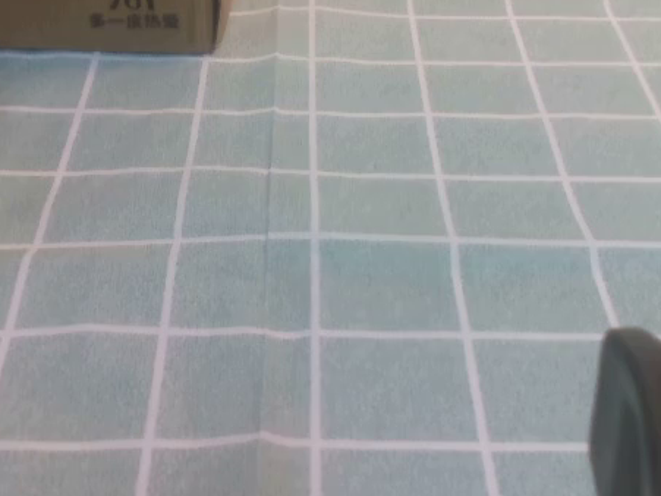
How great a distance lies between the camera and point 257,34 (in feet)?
1.430

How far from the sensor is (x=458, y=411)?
0.275m

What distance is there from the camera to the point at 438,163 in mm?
365

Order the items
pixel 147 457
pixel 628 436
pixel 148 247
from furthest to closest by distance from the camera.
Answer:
1. pixel 148 247
2. pixel 147 457
3. pixel 628 436

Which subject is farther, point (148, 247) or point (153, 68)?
point (153, 68)

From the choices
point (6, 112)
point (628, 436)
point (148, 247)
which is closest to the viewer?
point (628, 436)

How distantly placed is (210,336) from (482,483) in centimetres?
9.9

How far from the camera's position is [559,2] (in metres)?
0.469

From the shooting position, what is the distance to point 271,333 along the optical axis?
0.295 meters

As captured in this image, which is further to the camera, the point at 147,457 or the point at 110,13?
the point at 110,13

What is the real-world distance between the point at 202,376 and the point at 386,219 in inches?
3.88

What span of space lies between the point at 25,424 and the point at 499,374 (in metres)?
0.146

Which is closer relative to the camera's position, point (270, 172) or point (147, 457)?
point (147, 457)

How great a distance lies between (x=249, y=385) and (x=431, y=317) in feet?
0.220

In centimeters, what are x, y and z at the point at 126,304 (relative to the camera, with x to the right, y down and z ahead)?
(-6.9, 1.9, 30.2)

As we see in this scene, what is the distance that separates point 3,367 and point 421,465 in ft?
0.437

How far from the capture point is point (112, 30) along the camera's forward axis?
15.75 inches

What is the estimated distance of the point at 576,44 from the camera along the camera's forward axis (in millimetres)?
439

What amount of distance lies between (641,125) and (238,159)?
177mm

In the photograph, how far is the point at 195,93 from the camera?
1.306 feet

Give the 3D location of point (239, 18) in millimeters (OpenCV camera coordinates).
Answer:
(-46, -115, 446)

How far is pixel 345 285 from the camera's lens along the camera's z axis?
1.024ft

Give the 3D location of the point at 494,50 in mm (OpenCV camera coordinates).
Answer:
(80, -96, 432)
